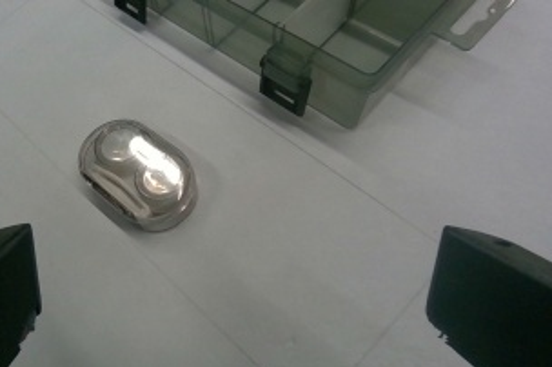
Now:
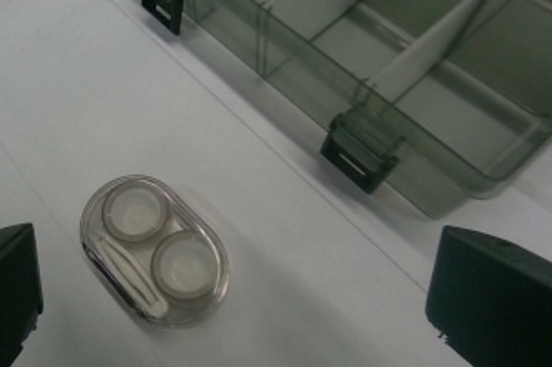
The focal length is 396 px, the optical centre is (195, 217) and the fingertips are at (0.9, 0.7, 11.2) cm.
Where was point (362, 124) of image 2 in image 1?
[280, 56]
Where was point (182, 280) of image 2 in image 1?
[160, 187]
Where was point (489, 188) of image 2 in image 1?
[372, 85]
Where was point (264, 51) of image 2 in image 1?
[209, 24]
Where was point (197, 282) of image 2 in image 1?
[172, 188]
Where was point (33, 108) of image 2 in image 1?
[34, 90]
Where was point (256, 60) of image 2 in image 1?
[206, 34]
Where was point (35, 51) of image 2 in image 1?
[33, 50]
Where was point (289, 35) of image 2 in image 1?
[228, 5]
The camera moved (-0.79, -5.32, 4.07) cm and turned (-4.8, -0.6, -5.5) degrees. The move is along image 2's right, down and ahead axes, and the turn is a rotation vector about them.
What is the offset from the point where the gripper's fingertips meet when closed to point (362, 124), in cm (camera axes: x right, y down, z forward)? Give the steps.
Match in image 1: (280, 56)
Lens distortion: small
Corrected for the turn = (280, 56) rotated by (4.8, 0.6, 5.5) degrees = (305, 25)
Parallax in y = 25 - 124 = -99 px
Pixels from centre = 25 - 217 = -192 px
Depth = (focal length × move down - pixels from centre × move ahead) / parallax = (396 × (-5.32) - (-192) × 4.07) / (-99) = (-2106.72 - (-781.44)) / (-99) = -1325.28 / (-99) = 13.4 cm
Right of the camera = (x - centre x) × depth / focal length = (362 - 195) × 13.4 / 396 = 5.7 cm
Down from the camera = (y - centre y) × depth / focal length = (124 - 217) × 13.4 / 396 = -3.1 cm
Offset = (right, down, depth) - fingertips = (5.7, -3.1, 13.4) - (0.9, 0.7, 11.2) = (4.8, -3.8, 2.2) cm
If I closed now, would that point be between the fingertips? no
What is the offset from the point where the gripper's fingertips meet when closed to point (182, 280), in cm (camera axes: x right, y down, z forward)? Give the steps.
Match in image 1: (160, 187)
Lens distortion: small
Corrected for the turn = (160, 187) rotated by (4.8, 0.6, 5.5) degrees = (168, 150)
Parallax in y = 150 - 280 = -130 px
Pixels from centre = 150 - 217 = -67 px
Depth = (focal length × move down - pixels from centre × move ahead) / parallax = (396 × (-5.32) - (-67) × 4.07) / (-130) = (-2106.72 - (-272.69)) / (-130) = -1834.03 / (-130) = 14.1 cm
Right of the camera = (x - centre x) × depth / focal length = (182 - 195) × 14.1 / 396 = -0.5 cm
Down from the camera = (y - centre y) × depth / focal length = (280 - 217) × 14.1 / 396 = 2.2 cm
Offset = (right, down, depth) - fingertips = (-0.5, 2.2, 14.1) - (0.9, 0.7, 11.2) = (-1.4, 1.5, 2.9) cm
If I closed now, would that point be between the fingertips? no
